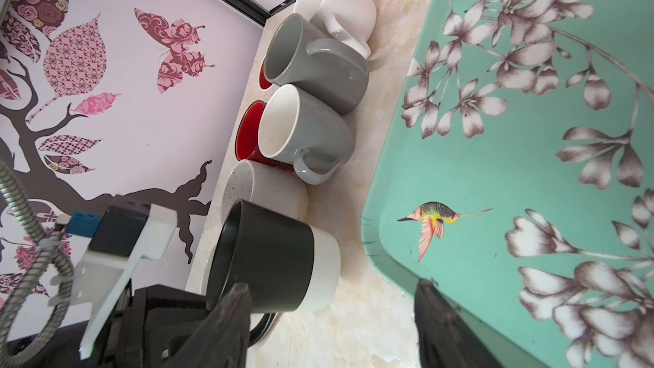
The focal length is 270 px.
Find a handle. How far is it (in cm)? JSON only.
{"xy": [337, 30], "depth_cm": 31.8}
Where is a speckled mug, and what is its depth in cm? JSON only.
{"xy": [273, 188], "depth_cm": 33.5}
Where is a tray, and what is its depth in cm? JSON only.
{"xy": [558, 123], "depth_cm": 19.4}
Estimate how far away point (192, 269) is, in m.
0.642
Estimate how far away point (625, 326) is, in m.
0.148
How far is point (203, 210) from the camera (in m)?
0.711
